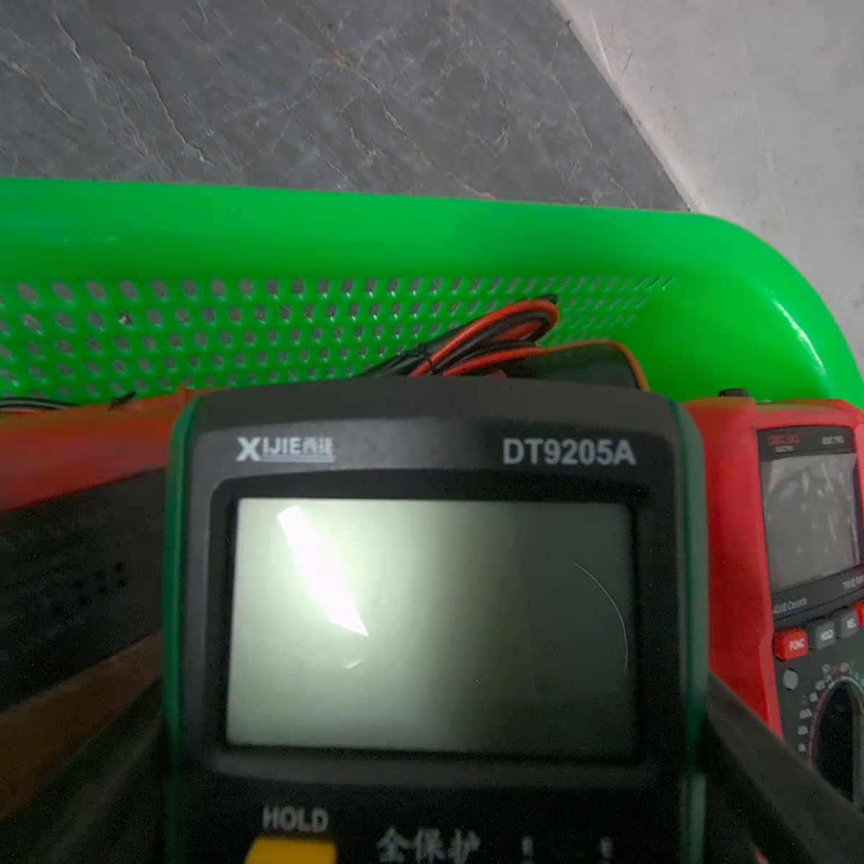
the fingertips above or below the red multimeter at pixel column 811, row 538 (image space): below
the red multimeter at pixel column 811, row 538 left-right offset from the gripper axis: 12.0 centimetres right
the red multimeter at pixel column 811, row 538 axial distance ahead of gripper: 5.7 centimetres
